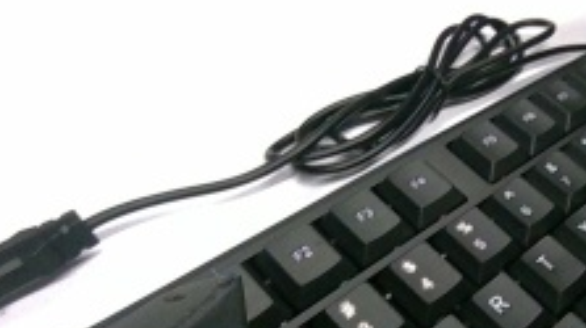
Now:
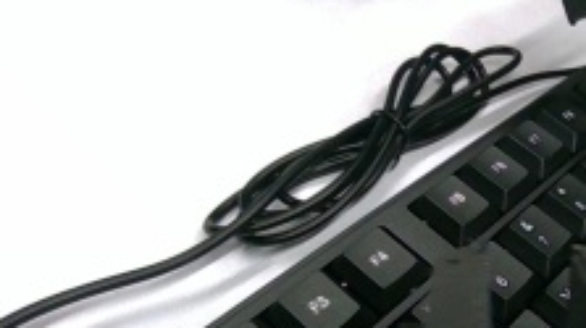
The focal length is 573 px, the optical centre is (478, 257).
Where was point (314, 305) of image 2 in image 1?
[360, 215]
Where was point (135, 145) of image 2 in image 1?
[206, 86]
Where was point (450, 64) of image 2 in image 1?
[488, 32]
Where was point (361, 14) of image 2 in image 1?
out of view
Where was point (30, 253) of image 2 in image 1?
[117, 167]
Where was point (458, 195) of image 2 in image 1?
[491, 137]
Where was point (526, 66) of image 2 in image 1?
[557, 39]
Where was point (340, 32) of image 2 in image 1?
[389, 1]
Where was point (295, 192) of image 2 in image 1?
[343, 132]
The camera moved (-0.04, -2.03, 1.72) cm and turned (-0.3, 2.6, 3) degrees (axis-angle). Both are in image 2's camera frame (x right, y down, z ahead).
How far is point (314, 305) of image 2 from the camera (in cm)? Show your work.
In image 1: (360, 215)
Lens distortion: small
Corrected for the turn = (360, 215) rotated by (0.3, -2.6, -3) degrees = (330, 219)
Shift in y = 219 - 305 = -86 px
Pixels from centre = 219 - 257 = -38 px
Depth = (focal length * move down - pixels from centre * move ahead) / shift = (573 * (-2.03) - (-38) * 1.72) / (-86) = (-1163.19 - (-65.36)) / (-86) = -1097.83 / (-86) = 12.8 cm
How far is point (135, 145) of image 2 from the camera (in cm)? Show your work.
In image 1: (206, 86)
Lens distortion: small
Corrected for the turn = (206, 86) rotated by (0.3, -2.6, -3) degrees = (164, 94)
Shift in y = 94 - 145 = -51 px
Pixels from centre = 94 - 257 = -163 px
Depth = (focal length * move down - pixels from centre * move ahead) / shift = (573 * (-2.03) - (-163) * 1.72) / (-51) = (-1163.19 - (-280.36)) / (-51) = -882.83 / (-51) = 17.3 cm
